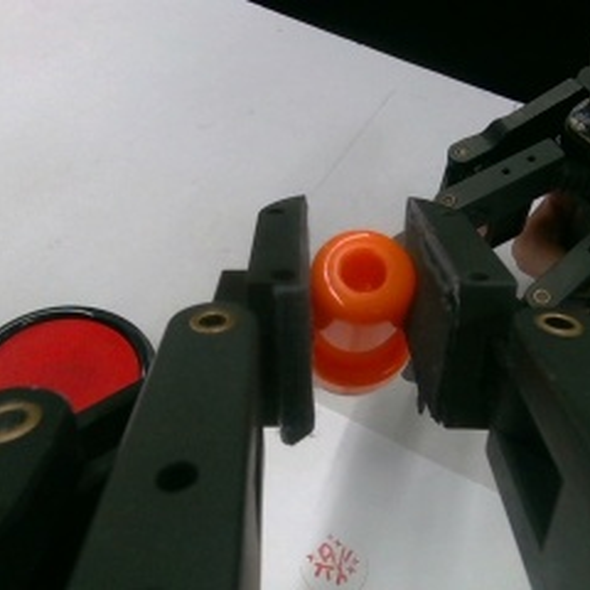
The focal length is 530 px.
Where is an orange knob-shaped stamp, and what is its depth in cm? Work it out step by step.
Position in the image: (365, 279)
Edge pixels: (362, 232), (362, 392)
Apparent span = 392 - 232 = 160 px
True span ≈ 3.5 cm
Distance = focal length × true span / apparent span = 530 × 3.5 / 160 = 11.6 cm
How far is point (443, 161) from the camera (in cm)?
36.7
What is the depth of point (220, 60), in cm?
40.0
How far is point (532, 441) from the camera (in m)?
0.080
